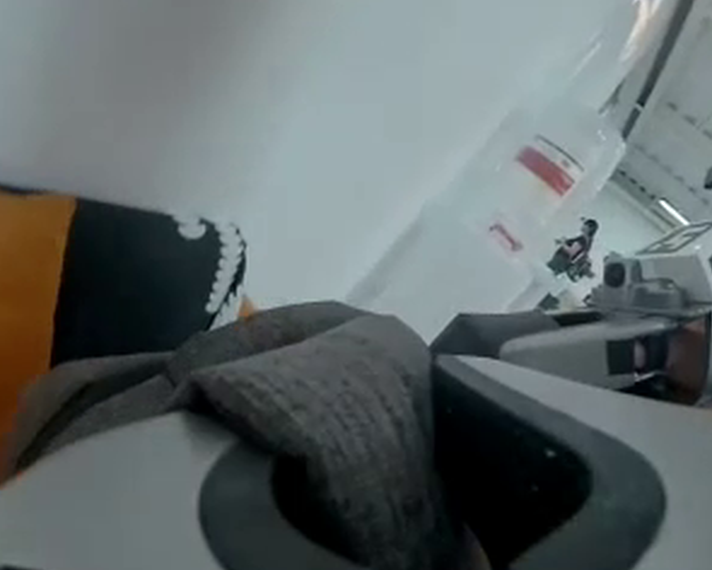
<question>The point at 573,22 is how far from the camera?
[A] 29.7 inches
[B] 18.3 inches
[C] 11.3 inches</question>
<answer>[A] 29.7 inches</answer>
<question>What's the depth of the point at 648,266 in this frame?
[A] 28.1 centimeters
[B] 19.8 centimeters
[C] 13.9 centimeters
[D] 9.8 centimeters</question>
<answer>[B] 19.8 centimeters</answer>
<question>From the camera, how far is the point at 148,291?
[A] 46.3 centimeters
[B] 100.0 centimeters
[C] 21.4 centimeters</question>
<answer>[A] 46.3 centimeters</answer>
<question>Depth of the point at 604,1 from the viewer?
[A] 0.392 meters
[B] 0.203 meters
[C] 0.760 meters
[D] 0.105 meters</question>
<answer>[C] 0.760 meters</answer>
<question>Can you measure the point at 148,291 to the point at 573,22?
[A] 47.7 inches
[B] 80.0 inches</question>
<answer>[A] 47.7 inches</answer>
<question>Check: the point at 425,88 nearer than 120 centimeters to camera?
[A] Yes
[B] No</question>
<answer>[A] Yes</answer>
